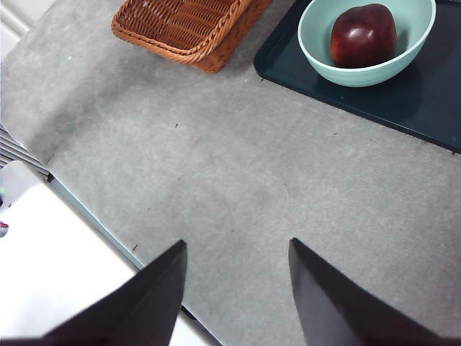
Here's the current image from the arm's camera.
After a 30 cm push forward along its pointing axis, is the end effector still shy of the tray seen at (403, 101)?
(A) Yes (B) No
(B) No
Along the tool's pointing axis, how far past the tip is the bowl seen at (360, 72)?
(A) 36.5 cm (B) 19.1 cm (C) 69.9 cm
(B) 19.1 cm
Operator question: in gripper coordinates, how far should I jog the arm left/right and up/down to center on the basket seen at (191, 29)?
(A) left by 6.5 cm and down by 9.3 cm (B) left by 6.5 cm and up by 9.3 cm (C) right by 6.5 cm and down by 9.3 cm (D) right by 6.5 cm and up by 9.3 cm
(B) left by 6.5 cm and up by 9.3 cm
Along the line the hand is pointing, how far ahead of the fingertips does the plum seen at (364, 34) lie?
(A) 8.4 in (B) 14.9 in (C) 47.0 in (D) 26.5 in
(A) 8.4 in
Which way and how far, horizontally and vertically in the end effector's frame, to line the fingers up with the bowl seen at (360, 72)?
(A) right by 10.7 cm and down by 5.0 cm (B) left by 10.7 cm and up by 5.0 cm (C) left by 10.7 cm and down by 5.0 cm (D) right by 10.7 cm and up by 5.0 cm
(D) right by 10.7 cm and up by 5.0 cm
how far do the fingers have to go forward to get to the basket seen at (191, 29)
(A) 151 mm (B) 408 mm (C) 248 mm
(B) 408 mm
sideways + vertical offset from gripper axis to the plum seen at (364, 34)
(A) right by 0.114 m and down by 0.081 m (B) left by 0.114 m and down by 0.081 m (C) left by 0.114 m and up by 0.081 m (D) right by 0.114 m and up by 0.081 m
(D) right by 0.114 m and up by 0.081 m
